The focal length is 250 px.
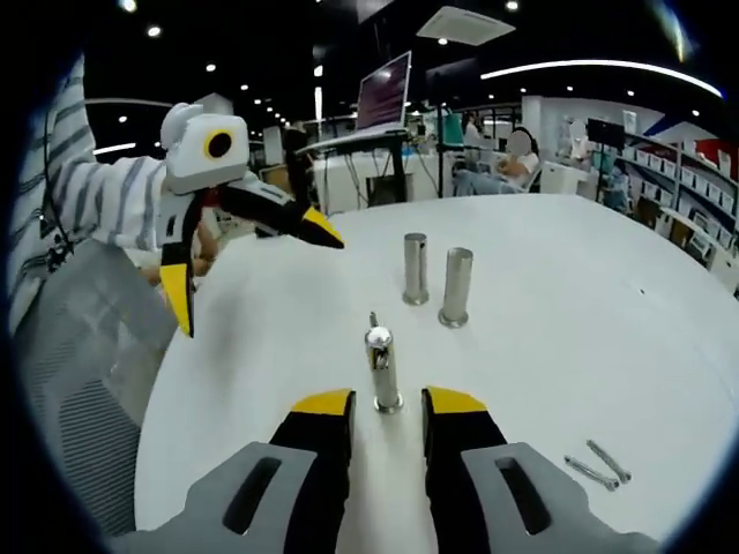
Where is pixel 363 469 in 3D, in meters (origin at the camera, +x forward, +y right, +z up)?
(0.106, -0.010, -0.103)

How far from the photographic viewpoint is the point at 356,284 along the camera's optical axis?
10.48 inches

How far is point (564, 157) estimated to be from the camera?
3227 mm

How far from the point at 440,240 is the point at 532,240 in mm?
157

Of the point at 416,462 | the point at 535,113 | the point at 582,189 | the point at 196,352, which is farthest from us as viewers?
the point at 535,113

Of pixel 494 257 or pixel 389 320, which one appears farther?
pixel 494 257

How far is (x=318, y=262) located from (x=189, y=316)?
0.222 metres

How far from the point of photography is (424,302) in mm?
229

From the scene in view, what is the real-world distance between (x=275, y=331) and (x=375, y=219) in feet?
1.020

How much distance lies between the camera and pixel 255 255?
36.8 cm

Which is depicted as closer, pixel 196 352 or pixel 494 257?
pixel 196 352

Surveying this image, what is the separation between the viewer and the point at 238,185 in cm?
19.0

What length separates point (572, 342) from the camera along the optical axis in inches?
6.29

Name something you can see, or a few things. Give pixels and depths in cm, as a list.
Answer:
- pin (383, 369): 11.2 cm

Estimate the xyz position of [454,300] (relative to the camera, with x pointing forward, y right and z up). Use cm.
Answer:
(18.7, 5.8, -1.5)

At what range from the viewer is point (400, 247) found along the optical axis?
340 millimetres

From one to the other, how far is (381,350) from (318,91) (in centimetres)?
571.8

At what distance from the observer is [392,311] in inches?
8.81
